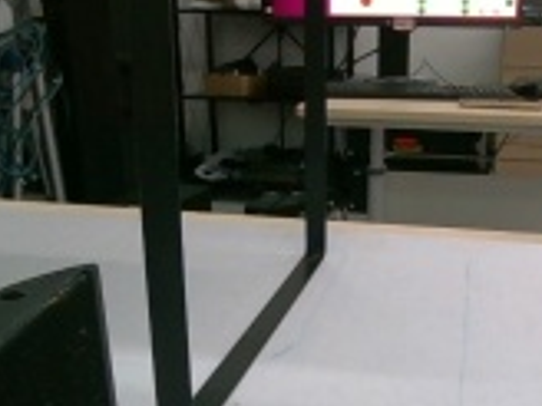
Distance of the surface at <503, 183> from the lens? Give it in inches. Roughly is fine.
Roughly 67 in
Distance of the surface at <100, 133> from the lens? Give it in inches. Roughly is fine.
Roughly 101 in
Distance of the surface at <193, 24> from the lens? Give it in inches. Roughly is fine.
Roughly 134 in
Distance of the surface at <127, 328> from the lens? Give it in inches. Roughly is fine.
Roughly 13 in
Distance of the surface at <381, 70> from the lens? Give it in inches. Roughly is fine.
Roughly 70 in
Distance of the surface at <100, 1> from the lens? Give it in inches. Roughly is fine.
Roughly 98 in
